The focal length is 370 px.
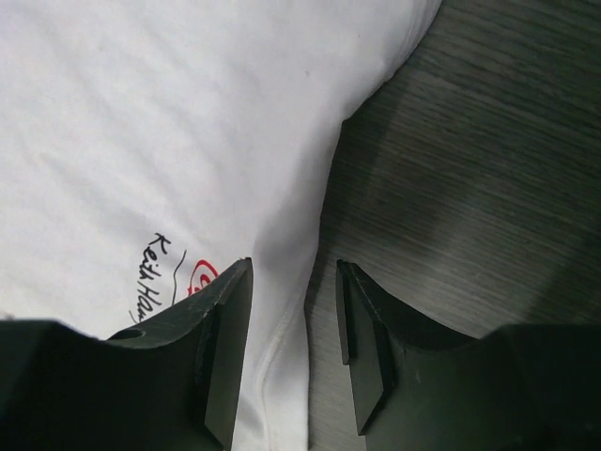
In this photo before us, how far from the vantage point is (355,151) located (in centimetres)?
15.8

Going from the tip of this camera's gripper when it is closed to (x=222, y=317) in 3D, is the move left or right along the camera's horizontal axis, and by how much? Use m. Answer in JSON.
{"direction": "left", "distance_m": 0.017}

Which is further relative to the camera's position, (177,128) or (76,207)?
(76,207)

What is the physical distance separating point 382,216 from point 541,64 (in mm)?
81

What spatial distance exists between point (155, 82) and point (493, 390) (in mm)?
181

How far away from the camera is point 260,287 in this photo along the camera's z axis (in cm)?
17.8

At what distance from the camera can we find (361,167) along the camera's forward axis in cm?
15.9

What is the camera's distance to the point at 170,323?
0.266 feet

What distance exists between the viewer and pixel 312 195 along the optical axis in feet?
0.510

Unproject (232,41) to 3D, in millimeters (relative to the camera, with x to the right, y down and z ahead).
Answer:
(-30, -78, 156)

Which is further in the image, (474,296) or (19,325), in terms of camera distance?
(474,296)

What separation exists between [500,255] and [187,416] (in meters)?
0.138

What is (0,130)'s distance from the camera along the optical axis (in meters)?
0.203

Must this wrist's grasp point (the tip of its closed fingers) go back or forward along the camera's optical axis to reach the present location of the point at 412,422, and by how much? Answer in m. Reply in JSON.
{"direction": "back", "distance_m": 0.087}

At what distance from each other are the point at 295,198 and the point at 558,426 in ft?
0.436

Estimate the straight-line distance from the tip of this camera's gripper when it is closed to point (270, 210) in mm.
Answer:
30

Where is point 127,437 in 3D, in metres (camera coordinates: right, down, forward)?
(-0.025, 0.030, 0.052)

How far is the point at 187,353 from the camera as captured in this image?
0.218 feet

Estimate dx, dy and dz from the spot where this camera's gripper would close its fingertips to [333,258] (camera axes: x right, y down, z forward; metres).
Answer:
(0.018, -0.002, 0.026)

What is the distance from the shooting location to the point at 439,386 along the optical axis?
0.051m

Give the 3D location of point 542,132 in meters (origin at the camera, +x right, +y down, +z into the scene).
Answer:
(0.091, -0.035, 0.137)

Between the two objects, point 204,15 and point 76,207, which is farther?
point 76,207

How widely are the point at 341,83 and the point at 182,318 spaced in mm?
110

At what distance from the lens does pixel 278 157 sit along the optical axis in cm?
15.8

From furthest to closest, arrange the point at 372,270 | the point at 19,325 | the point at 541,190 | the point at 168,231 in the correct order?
1. the point at 168,231
2. the point at 372,270
3. the point at 541,190
4. the point at 19,325

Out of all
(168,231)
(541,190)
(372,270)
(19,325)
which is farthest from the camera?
(168,231)

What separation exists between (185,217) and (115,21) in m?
0.096
